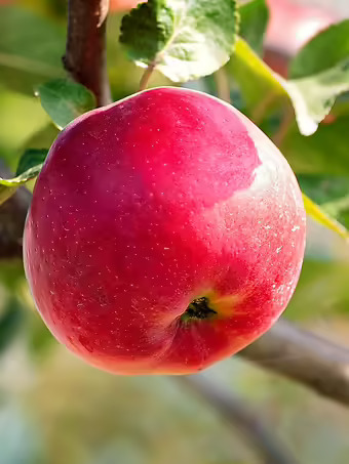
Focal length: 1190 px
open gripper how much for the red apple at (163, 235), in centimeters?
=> 8 centimeters
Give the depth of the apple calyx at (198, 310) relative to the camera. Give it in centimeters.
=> 33 centimeters
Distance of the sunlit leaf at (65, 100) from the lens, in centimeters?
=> 35 centimeters
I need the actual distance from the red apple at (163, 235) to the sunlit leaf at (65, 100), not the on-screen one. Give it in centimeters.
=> 7 centimeters
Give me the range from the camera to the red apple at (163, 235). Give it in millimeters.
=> 302 millimeters
